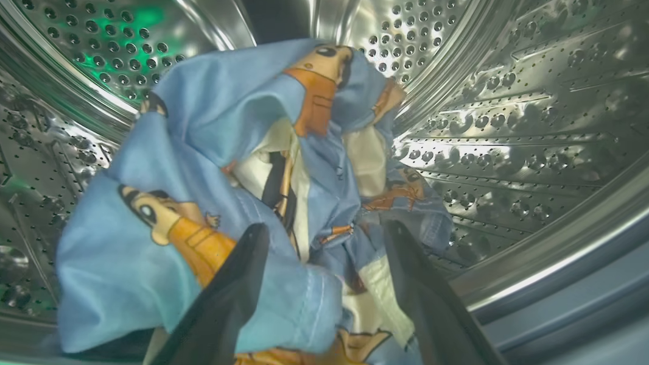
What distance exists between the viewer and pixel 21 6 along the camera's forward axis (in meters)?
0.259

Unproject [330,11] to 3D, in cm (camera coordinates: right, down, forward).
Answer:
(0.5, -16.6, 28.4)

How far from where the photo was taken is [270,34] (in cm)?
29.3

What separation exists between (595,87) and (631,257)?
0.172m

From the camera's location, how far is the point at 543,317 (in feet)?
0.423

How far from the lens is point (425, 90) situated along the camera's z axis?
1.187 feet

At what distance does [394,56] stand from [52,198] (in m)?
0.359

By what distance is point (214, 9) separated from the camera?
274mm

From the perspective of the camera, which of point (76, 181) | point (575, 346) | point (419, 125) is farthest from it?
point (419, 125)

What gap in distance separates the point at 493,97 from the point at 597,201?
0.196 m

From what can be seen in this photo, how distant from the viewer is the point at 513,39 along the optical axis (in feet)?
0.953

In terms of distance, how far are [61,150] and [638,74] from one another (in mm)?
471

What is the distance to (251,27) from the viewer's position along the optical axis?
0.942 feet

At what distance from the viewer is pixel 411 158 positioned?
0.352 m

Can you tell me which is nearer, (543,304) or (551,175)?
(543,304)

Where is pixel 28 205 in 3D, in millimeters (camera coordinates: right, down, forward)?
(-225, 17, 226)

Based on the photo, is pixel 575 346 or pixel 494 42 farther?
pixel 494 42

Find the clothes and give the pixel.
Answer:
(219,122)
